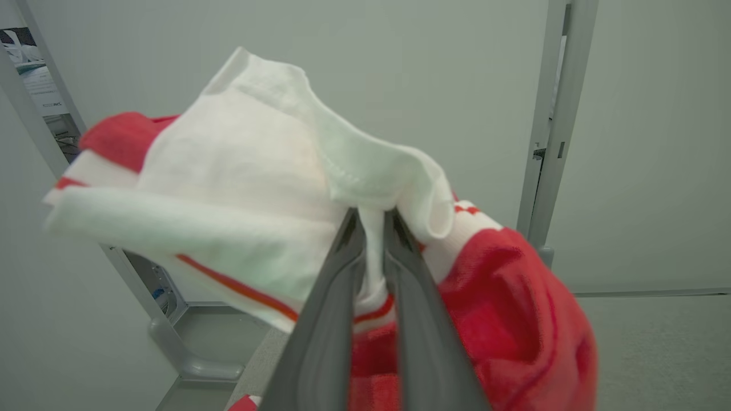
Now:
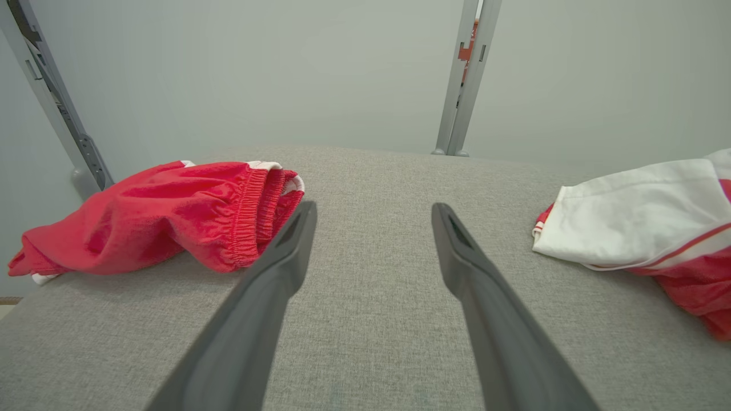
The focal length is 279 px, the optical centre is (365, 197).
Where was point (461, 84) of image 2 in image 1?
[538, 184]
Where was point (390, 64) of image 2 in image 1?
[456, 173]
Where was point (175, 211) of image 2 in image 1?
out of view
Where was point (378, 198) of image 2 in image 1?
out of view
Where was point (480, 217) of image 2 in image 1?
out of view
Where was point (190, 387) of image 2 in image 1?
on the gripper
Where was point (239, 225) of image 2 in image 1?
out of view
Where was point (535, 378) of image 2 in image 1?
on the gripper
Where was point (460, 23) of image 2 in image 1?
[532, 124]
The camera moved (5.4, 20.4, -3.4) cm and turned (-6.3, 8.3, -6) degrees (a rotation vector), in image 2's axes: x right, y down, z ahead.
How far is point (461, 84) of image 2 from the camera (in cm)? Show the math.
Match in image 1: (538, 184)
Lens distortion: small
With the camera's turn undone = (538, 184) rotated by (6.3, -8.3, 6) degrees = (489, 170)
Parallax in y = 170 - 84 = 86 px
Pixels from centre = 170 - 197 = -27 px
Depth = (focal length * move down - pixels from centre * move ahead) / parallax = (279 * 20.4 - (-27) * (-3.4)) / 86 = (5691.6 - 91.8) / 86 = 5599.8 / 86 = 65.1 cm
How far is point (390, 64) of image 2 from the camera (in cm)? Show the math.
Match in image 1: (456, 173)
Lens distortion: small
With the camera's turn undone = (456, 173) rotated by (6.3, -8.3, 6) degrees = (417, 151)
Parallax in y = 151 - 64 = 87 px
Pixels from centre = 151 - 197 = -46 px
Depth = (focal length * move down - pixels from centre * move ahead) / parallax = (279 * 20.4 - (-46) * (-3.4)) / 87 = (5691.6 - 156.4) / 87 = 5535.2 / 87 = 63.6 cm
